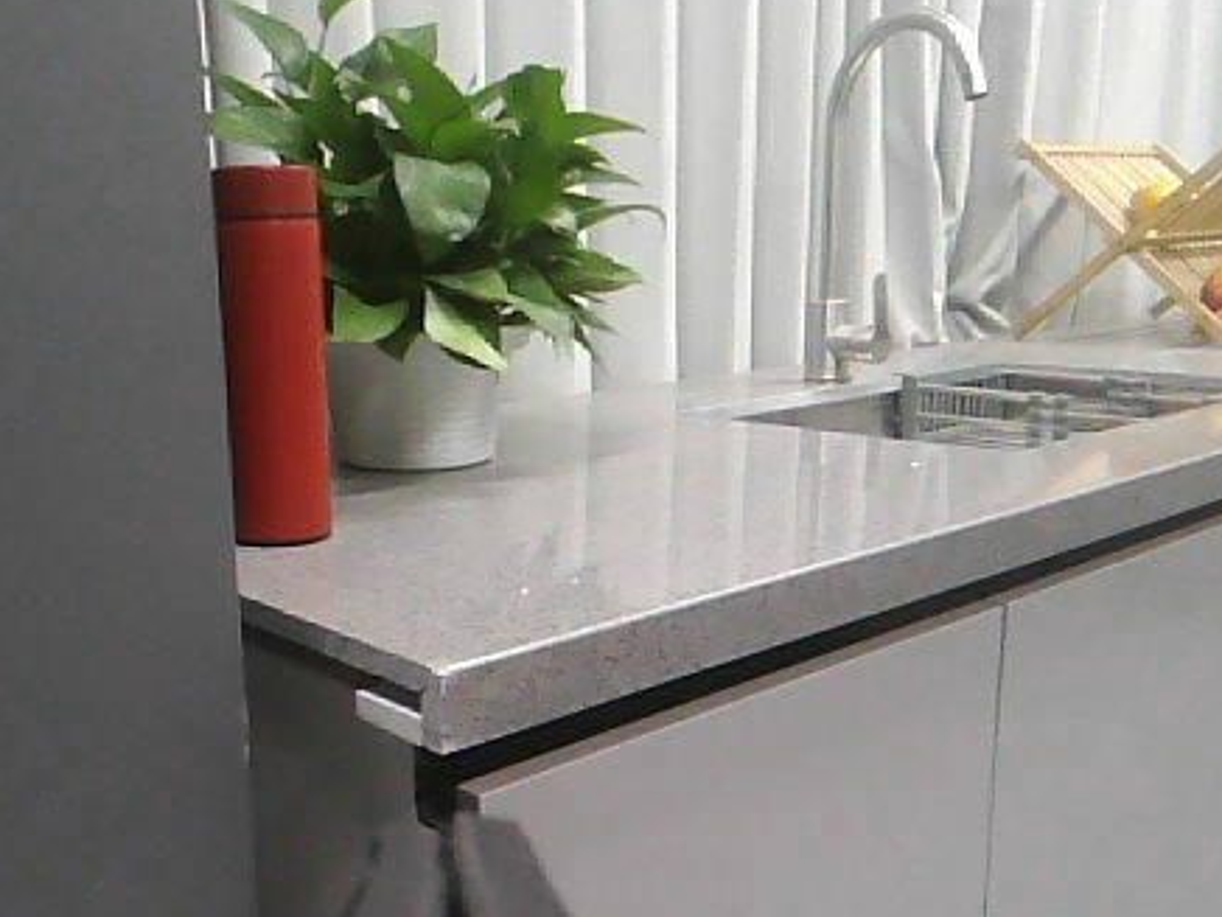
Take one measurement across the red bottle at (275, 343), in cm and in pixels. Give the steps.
Real size ≈ 24.0 cm
Edge pixels: (264, 167), (288, 542)
Size in the image = √((288 − 264)² + (542 − 167)²) = 376 px
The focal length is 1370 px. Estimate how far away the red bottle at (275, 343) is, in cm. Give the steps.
Distance = focal length × real size ÷ size in the image = 1370 × 24.0 ÷ 376 = 87.4 cm
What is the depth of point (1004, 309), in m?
2.12
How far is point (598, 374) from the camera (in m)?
1.62
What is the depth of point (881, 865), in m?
0.93
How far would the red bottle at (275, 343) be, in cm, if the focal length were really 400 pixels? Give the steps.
Distance = focal length × real size ÷ size in the image = 400 × 24.0 ÷ 376 = 25.5 cm
